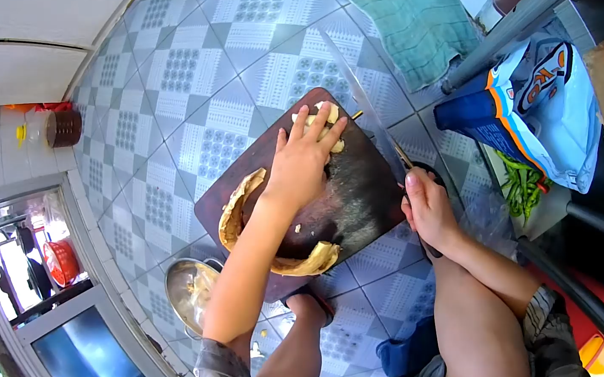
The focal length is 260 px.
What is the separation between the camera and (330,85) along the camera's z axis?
551mm

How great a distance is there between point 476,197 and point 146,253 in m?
1.041

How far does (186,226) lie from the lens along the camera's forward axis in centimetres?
73.4

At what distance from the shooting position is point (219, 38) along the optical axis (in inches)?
23.87

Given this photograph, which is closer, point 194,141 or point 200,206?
point 200,206

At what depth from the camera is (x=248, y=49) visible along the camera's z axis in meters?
0.590

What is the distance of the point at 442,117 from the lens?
40.5 centimetres

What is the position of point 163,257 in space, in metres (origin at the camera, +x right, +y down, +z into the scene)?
(-0.481, 0.236, 0.796)

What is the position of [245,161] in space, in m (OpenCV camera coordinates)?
(-0.102, -0.049, 0.464)

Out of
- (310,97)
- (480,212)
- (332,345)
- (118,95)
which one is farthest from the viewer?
(118,95)

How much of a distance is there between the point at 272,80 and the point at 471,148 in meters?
0.487

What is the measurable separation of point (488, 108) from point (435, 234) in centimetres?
18.6

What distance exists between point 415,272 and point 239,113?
58.3 centimetres

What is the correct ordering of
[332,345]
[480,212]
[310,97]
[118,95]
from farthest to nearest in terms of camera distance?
1. [118,95]
2. [332,345]
3. [480,212]
4. [310,97]

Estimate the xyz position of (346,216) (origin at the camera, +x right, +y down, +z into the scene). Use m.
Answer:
(0.074, 0.046, 0.429)

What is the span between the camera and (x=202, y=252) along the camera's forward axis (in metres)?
0.754

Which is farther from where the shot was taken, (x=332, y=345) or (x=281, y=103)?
(x=332, y=345)

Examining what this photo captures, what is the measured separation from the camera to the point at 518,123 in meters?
0.225

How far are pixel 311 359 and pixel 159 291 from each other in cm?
71.5

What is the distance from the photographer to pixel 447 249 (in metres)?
0.299

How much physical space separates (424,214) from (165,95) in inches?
29.59

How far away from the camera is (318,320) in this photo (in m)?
0.580

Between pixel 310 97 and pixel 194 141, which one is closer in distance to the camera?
pixel 310 97
